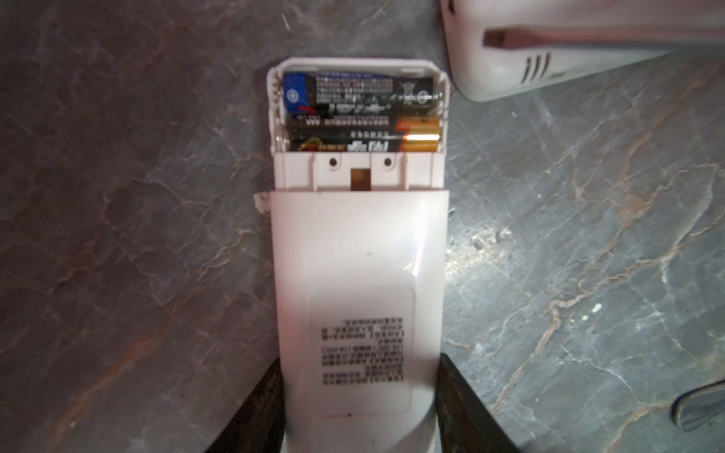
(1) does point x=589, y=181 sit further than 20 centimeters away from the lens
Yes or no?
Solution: No.
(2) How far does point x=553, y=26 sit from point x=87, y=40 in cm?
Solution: Approx. 13.6 centimeters.
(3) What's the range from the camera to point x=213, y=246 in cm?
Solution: Approx. 8.9 centimeters.
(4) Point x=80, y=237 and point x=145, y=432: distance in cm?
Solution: Approx. 7.2 centimeters.
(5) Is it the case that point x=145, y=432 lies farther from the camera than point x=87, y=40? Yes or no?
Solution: Yes.
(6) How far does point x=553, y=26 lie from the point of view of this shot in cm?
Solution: Approx. 7.1 centimeters.
